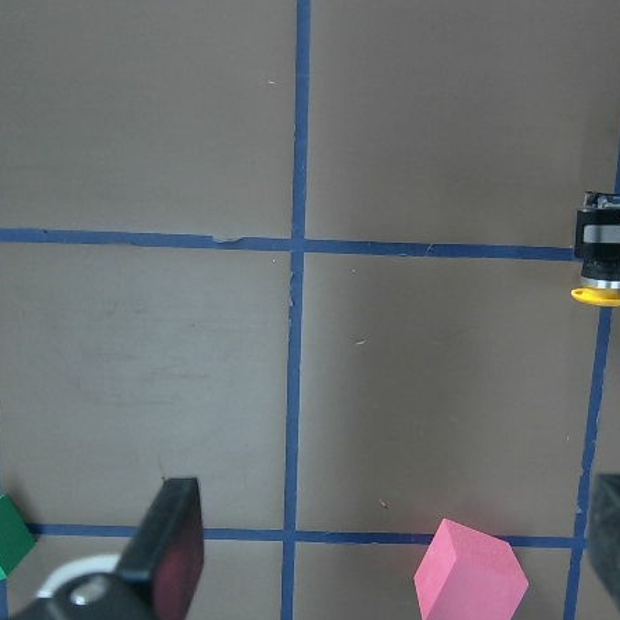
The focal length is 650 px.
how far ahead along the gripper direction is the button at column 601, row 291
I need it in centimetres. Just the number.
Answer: 28.3
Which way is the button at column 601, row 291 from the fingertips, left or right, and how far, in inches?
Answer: 5.9 right
